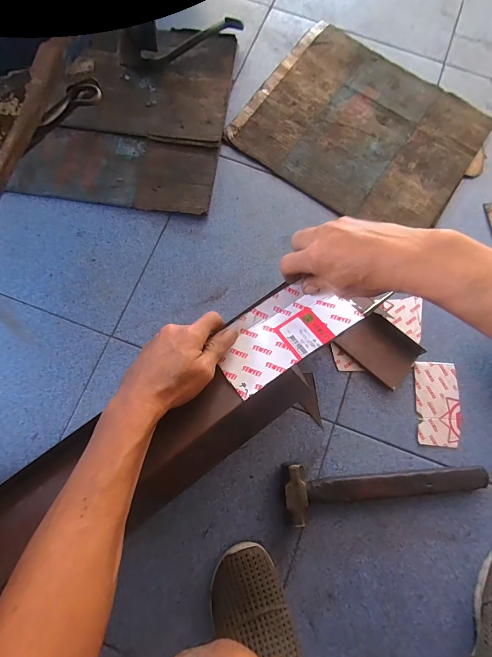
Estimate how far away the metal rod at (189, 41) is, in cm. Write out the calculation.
Edges: (145, 62), (241, 21)
True span ≈ 21.3 cm
Span in pixels = √((241 − 145)² + (62 − 21)²) = 104 px
Focal length ≈ 320 px
Depth = focal length × true span / span in pixels = 320 × 21.3 / 104 = 65.5 cm
